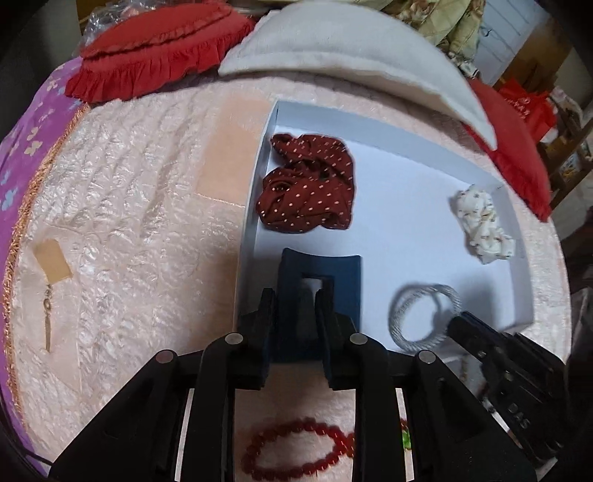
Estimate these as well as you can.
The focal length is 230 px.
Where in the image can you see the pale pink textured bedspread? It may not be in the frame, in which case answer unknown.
(141,223)

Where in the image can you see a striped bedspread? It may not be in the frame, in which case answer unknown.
unknown

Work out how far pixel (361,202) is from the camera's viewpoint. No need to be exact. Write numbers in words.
eighteen centimetres

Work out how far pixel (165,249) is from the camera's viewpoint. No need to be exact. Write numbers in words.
fourteen centimetres

